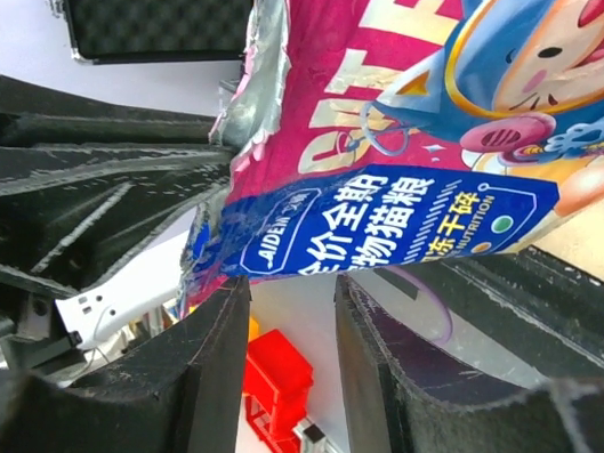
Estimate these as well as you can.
Compute the depth of the spot at pixel (x=217, y=97) in camera coordinates. Round it.
Answer: 76 cm
How far is the spot at pixel (x=454, y=237) from me, looking through this camera? Round it.
Answer: 26 cm
Check if the spot at pixel (x=258, y=177) is closer to camera than the spot at pixel (x=14, y=82).
Answer: no
For the spot at pixel (x=267, y=268) and the spot at pixel (x=177, y=186), whose distance to the camera is larger?
Answer: the spot at pixel (x=267, y=268)
what depth is the spot at pixel (x=421, y=271) at
Round it.
Answer: 53 cm
Could you work out the distance between the spot at pixel (x=454, y=237) and the spot at pixel (x=258, y=177)? Round it.
Answer: 13 cm
